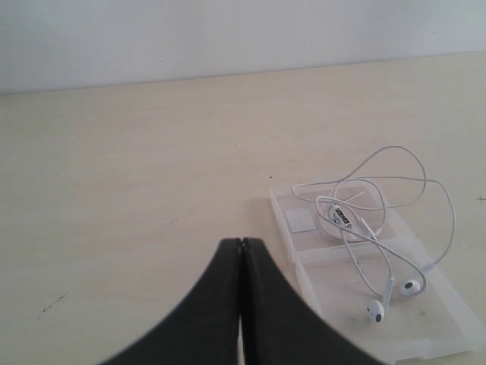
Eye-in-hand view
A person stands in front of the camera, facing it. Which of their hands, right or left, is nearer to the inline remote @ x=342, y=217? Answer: Left.
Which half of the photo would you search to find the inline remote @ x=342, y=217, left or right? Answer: Right.
